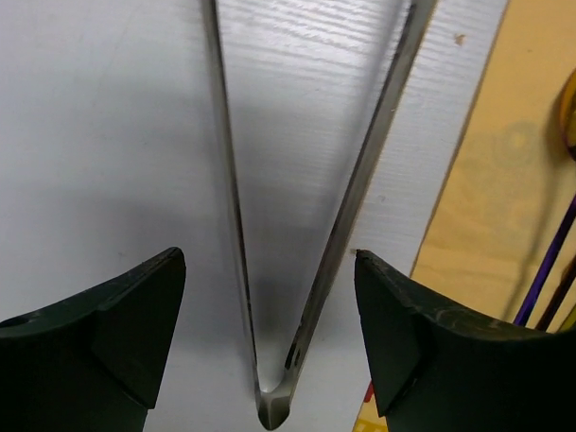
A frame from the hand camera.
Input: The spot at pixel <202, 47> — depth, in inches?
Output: I'd estimate 5.9 in.
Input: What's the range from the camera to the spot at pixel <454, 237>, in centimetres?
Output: 18.6 cm.
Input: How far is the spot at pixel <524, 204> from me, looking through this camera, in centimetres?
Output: About 18.2 cm.
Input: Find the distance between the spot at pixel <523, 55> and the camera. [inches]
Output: Depth: 6.2 in.
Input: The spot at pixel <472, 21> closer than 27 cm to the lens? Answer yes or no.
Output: yes
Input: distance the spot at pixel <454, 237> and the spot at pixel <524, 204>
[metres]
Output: Estimated: 0.037 m.
